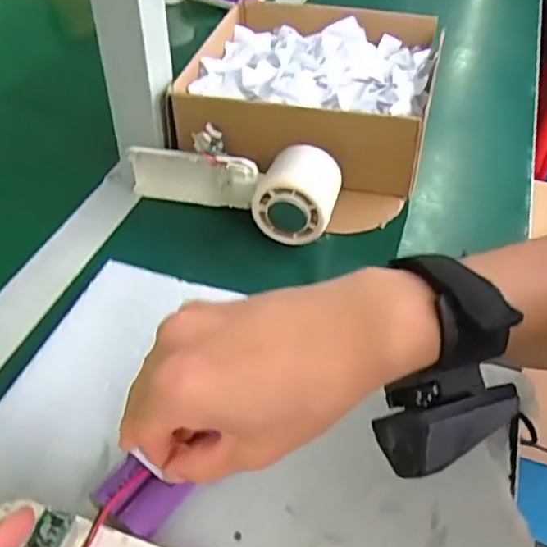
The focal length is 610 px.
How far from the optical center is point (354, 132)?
0.457 meters

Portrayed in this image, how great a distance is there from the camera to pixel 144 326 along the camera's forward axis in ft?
1.255

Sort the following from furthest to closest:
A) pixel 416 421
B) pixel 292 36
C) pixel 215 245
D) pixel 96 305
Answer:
pixel 292 36
pixel 215 245
pixel 96 305
pixel 416 421

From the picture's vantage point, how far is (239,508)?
1.011 ft

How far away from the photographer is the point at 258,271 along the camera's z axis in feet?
1.382

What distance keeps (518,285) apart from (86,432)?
236 millimetres

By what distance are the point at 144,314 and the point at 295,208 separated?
0.128 m

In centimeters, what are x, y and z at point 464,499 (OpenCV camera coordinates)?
(9.4, 11.0, 31.0)

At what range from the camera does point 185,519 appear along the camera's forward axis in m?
0.304

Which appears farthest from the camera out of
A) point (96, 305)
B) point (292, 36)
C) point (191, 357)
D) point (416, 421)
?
point (292, 36)

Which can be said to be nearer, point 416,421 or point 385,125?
point 416,421

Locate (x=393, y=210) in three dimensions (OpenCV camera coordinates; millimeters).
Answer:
(96, -51, 495)

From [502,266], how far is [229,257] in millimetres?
192

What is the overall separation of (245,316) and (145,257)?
19.7 centimetres

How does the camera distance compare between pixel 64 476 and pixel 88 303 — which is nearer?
pixel 64 476

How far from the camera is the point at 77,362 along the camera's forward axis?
363 mm

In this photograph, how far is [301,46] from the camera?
1.852 ft

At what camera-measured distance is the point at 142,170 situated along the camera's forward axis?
480 mm

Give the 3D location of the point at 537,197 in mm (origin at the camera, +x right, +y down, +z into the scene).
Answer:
(508, -148, 1192)

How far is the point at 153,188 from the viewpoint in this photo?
1.599 feet

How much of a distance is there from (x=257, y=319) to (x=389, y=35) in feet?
1.425

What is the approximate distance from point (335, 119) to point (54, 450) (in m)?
0.292

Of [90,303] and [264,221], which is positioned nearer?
[90,303]
